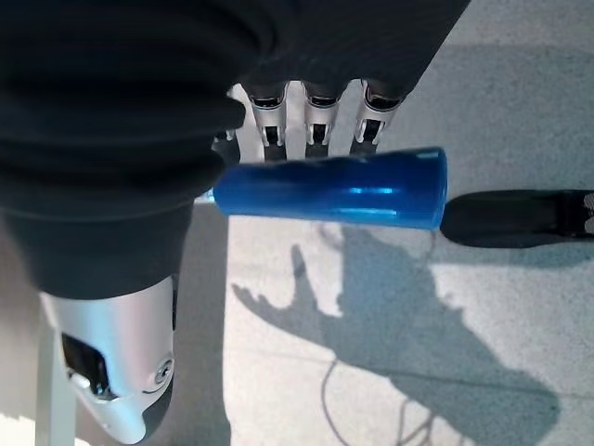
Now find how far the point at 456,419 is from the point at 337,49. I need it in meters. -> 0.470
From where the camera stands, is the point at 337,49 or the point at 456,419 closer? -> point at 337,49
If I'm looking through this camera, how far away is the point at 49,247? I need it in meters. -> 0.066
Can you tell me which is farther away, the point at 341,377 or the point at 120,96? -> point at 341,377
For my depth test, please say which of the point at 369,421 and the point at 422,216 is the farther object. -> point at 369,421
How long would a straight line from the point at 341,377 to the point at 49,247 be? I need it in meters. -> 0.431
